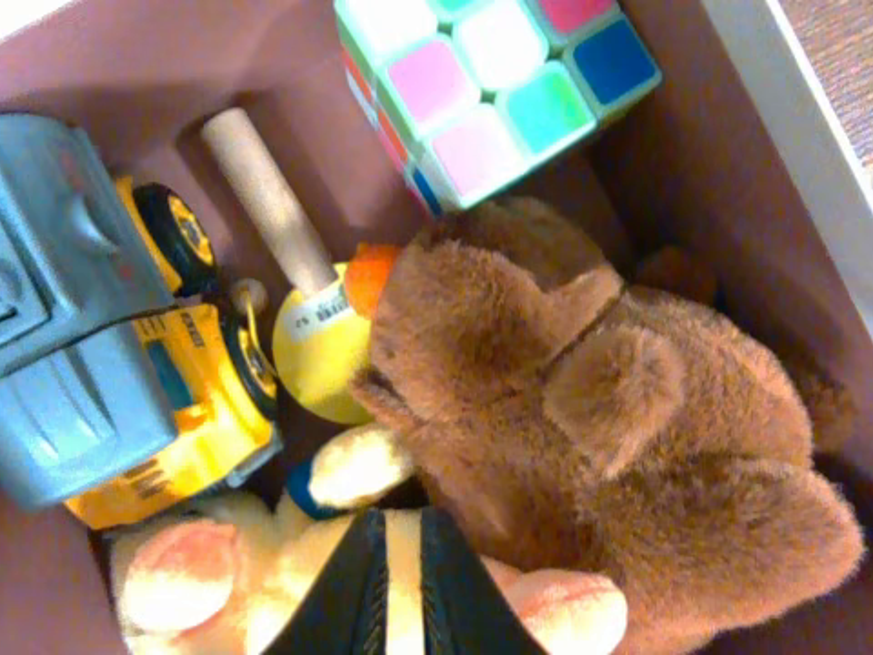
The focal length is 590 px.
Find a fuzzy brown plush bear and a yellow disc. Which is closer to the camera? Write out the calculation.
Fuzzy brown plush bear: pixel (599, 417), depth ~ 10.6 cm
Yellow disc: pixel (321, 328), depth ~ 17.4 cm
Compare the depths: 10.6 < 17.4
Closer to the camera: fuzzy brown plush bear
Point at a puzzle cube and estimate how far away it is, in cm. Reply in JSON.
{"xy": [486, 79], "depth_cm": 13.6}
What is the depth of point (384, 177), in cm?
19.2
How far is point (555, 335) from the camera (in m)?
0.13
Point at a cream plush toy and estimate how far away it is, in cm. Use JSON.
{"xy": [215, 564], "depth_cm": 13.8}
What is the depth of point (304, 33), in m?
0.17
